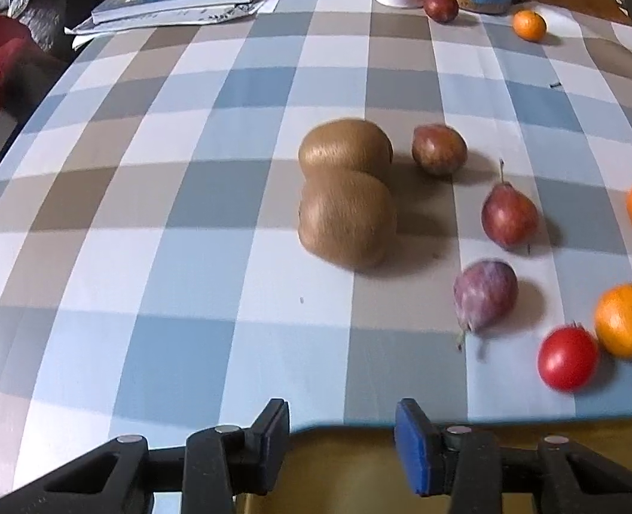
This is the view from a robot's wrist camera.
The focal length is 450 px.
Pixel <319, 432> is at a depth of 18cm.
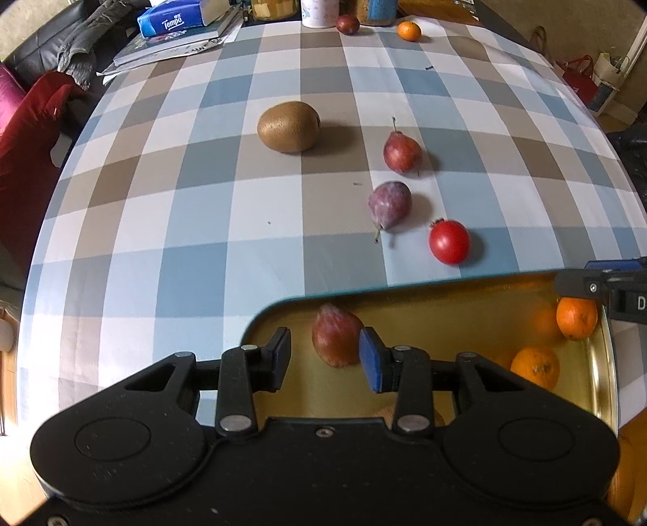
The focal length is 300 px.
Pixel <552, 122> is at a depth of 32cm.
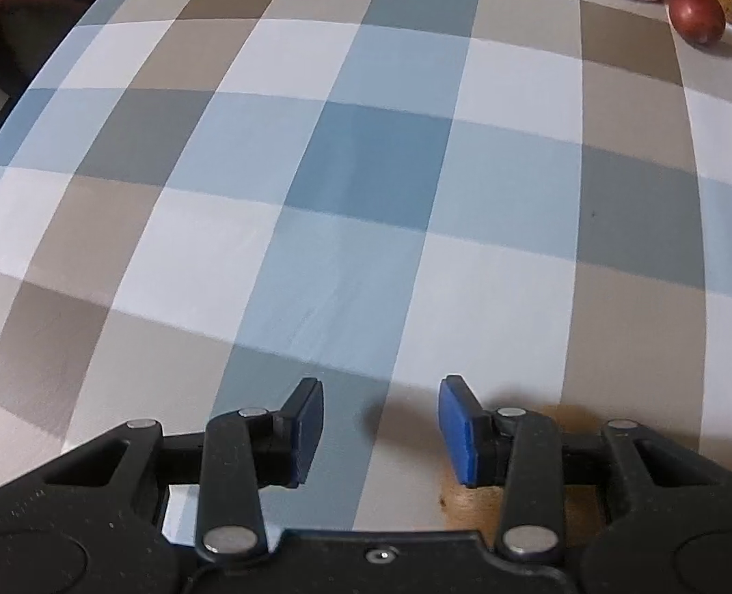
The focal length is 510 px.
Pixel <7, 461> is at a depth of 19cm.
